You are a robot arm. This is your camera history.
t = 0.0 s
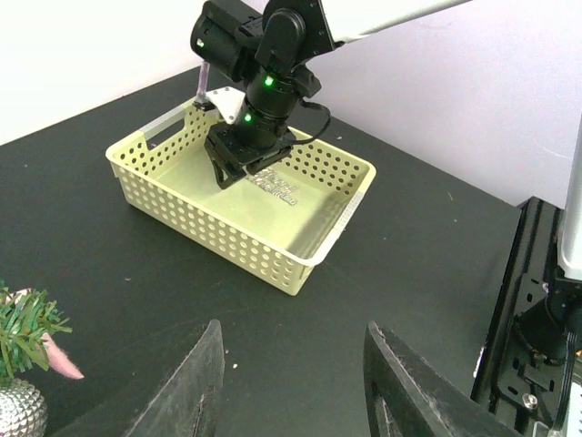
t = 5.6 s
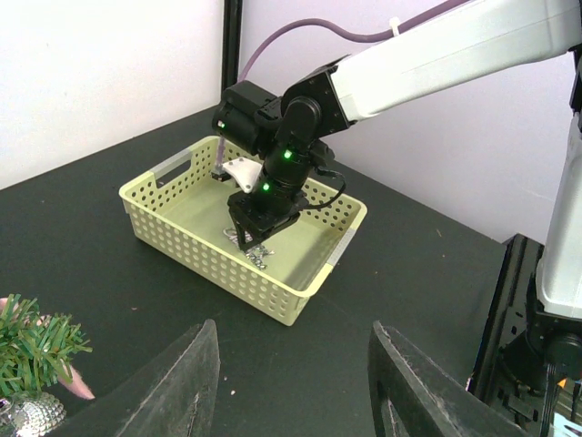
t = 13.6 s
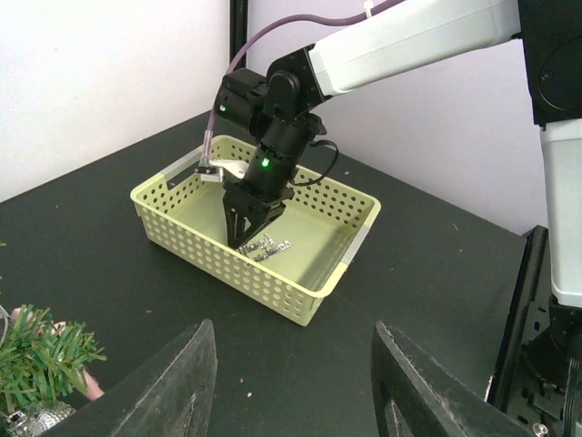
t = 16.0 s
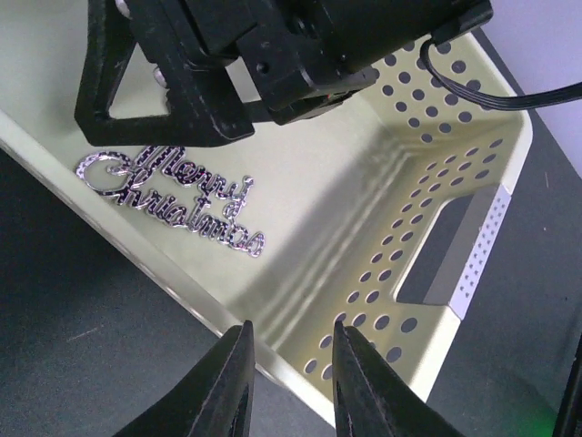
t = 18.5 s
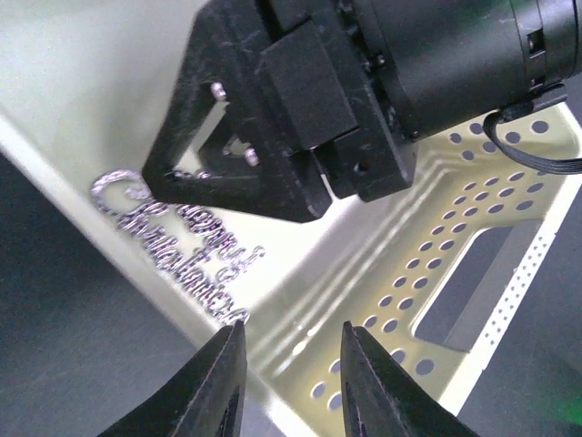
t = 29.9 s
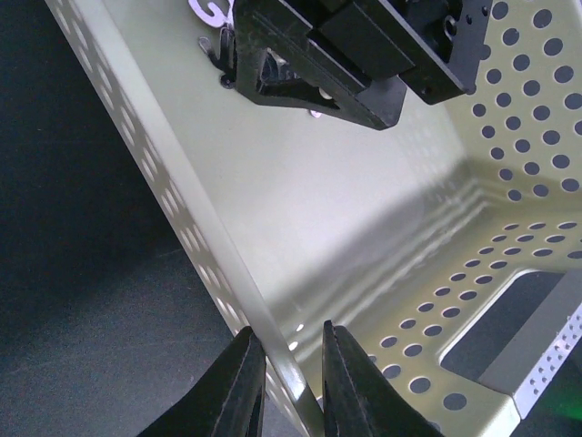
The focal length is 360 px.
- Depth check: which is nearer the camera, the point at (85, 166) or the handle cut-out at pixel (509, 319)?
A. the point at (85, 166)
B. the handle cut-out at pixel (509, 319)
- A
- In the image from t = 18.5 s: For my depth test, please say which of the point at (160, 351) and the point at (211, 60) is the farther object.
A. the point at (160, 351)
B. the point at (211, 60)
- A
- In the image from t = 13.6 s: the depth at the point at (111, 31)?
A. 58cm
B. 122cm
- A
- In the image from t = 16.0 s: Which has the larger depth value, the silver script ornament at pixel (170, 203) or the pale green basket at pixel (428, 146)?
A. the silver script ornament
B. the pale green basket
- B
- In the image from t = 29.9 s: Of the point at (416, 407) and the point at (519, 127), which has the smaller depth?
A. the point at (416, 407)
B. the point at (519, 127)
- A
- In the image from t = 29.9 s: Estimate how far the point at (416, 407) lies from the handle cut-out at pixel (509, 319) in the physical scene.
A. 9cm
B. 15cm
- B
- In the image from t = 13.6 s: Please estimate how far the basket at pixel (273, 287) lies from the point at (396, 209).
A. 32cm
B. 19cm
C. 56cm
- A
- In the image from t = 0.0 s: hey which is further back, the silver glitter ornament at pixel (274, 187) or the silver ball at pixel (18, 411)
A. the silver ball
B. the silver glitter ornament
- B
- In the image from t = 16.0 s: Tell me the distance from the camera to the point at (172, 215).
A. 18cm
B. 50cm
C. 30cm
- A
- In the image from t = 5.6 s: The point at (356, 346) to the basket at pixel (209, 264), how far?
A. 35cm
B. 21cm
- B
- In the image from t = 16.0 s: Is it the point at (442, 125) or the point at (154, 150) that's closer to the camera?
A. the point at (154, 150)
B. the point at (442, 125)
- A
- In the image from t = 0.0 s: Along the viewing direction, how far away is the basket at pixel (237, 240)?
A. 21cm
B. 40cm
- B
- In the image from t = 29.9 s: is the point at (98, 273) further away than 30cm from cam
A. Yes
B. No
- B
